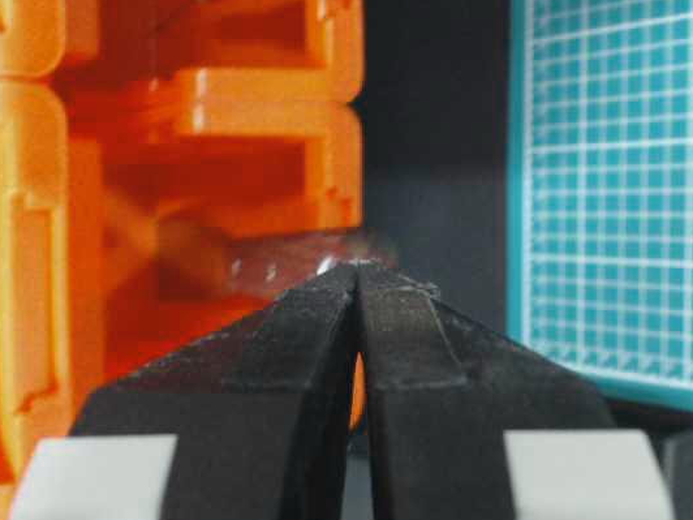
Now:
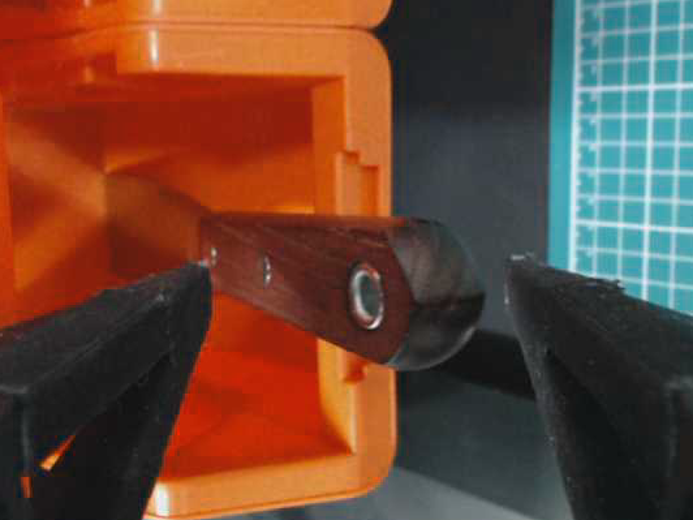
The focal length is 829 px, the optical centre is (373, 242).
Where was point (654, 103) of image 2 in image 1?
[586, 160]
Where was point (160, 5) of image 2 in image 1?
[204, 89]
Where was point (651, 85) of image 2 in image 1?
[584, 146]
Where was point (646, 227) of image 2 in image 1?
[582, 258]
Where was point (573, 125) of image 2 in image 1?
[526, 179]
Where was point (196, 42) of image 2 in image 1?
[226, 113]
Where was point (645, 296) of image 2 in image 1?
[582, 314]
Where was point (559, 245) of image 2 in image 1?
[516, 275]
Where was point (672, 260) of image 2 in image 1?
[601, 283]
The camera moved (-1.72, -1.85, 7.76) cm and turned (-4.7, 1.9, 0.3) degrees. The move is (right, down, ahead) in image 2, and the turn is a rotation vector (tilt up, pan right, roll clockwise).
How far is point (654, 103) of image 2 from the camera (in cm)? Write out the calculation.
Same point in image 1: (586, 160)
Lens distortion: small
With the camera's turn undone = (586, 160) rotated by (4.7, -1.9, -0.3) degrees = (559, 90)
Shift in x = 559 − 654 = -95 px
Pixels from centre = 559 − 373 = 186 px
Depth = (focal length × move right − pixels from centre × move ahead) ÷ shift = (829 × (-1.72) − 186 × 7.76) ÷ (-95) = (-1425.88 − 1443.36) ÷ (-95) = -2869.24 ÷ (-95) = 30.2 cm
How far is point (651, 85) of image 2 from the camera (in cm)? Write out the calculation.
Same point in image 1: (584, 146)
Lens distortion: small
With the camera's turn undone = (584, 146) rotated by (4.7, -1.9, -0.3) degrees = (557, 76)
Shift in x = 557 − 651 = -94 px
Pixels from centre = 557 − 373 = 184 px
Depth = (focal length × move right − pixels from centre × move ahead) ÷ shift = (829 × (-1.72) − 184 × 7.76) ÷ (-94) = (-1425.88 − 1427.84) ÷ (-94) = -2853.72 ÷ (-94) = 30.4 cm
